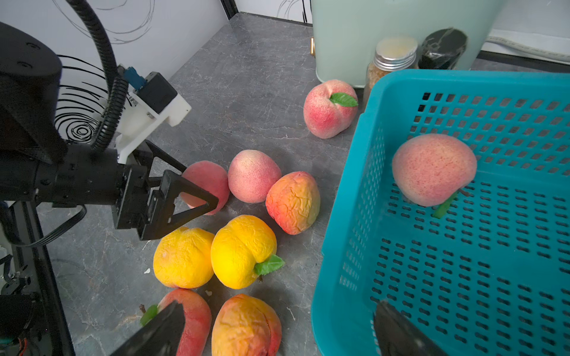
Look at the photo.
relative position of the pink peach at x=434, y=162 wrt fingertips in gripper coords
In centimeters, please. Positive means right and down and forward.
(15.4, -1.1, 12.3)
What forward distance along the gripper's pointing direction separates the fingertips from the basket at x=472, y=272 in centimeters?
8.3
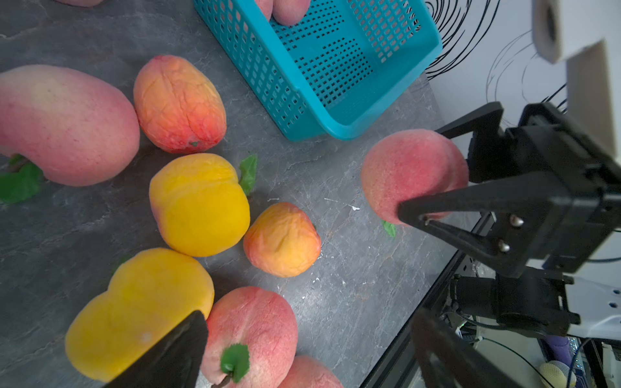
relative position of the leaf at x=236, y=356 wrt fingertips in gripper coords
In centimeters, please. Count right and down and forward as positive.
(-4.7, 6.3, 2.0)
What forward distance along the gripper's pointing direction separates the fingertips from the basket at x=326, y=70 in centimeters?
34.0
